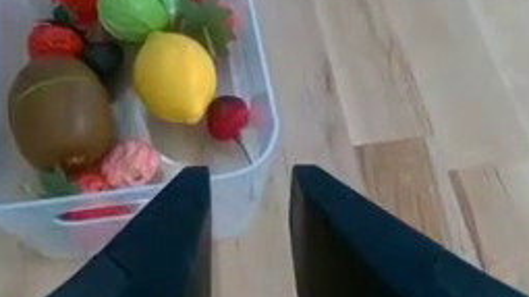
[INFO] the yellow lemon span across: 4.4 centimeters.
[INFO] distance the yellow lemon at pixel (175, 77) to the red strawberry at pixel (54, 42): 8.3 centimeters.
[INFO] range to the red strawberry at pixel (54, 42): 38.3 centimeters.
[INFO] the yellow lemon distance from viewpoint: 34.3 centimeters.
